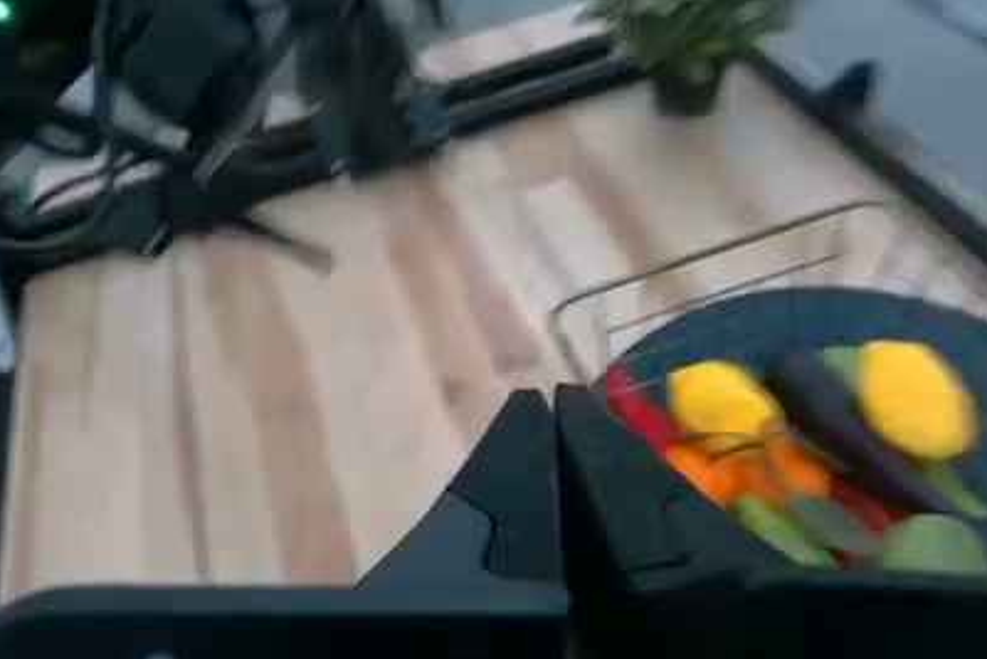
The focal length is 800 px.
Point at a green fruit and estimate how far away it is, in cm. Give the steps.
Location: (929, 544)
Edges: (883, 539), (982, 547)
Size in the image = √((982 - 883)² + (547 - 539)²) = 99 px
True size ≈ 4.6 cm
Distance = focal length × true size / size in the image = 800 × 4.6 / 99 = 37.2 cm
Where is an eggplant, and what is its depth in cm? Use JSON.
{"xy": [808, 391], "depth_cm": 46.9}
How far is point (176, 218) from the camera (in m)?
0.404
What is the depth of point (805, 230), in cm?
63.6
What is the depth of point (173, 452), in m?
0.589
